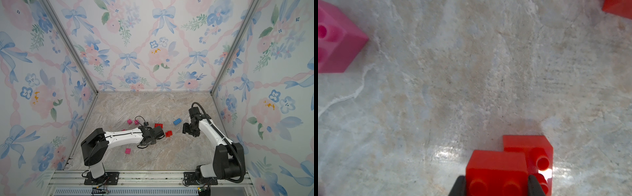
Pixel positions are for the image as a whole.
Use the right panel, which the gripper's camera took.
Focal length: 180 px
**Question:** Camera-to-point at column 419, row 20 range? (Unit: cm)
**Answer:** ~12.5cm

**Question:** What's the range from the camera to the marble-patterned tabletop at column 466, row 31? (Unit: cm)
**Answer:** ~12.2cm

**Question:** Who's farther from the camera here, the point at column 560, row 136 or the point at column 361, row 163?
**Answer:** The point at column 361, row 163

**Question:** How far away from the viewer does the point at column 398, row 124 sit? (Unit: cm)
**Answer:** ~13.9cm

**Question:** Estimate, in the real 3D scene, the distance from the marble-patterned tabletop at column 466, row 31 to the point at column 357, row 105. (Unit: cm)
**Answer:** ~9.4cm

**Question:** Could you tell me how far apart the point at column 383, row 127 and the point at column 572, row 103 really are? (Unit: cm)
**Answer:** ~13.9cm

